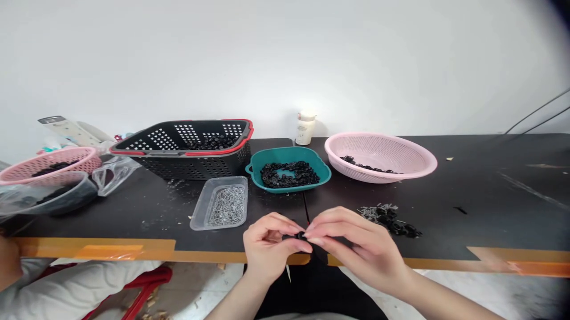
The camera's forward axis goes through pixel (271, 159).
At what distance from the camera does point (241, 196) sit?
0.398 metres

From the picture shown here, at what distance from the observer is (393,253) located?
0.133 m

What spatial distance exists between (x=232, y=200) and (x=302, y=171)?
0.244m

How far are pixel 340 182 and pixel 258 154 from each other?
297mm

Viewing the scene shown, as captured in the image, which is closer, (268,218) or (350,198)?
(268,218)

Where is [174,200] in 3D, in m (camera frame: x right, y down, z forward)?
(-0.285, 0.159, 0.418)

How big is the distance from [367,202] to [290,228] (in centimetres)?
42.1

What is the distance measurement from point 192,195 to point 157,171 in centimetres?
15.0

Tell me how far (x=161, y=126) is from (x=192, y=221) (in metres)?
0.455

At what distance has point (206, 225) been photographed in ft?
1.081

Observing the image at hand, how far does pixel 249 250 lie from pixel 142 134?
53.3cm

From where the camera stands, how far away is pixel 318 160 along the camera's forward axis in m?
0.435

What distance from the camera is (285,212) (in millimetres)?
362

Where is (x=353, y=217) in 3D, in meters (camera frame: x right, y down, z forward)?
(0.094, 0.087, 0.162)

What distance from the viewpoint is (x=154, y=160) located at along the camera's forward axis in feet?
1.301

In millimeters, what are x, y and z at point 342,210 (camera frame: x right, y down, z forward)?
(86, 81, 172)

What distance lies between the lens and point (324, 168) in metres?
0.393

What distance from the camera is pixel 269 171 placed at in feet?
1.605

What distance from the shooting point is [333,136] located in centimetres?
51.1
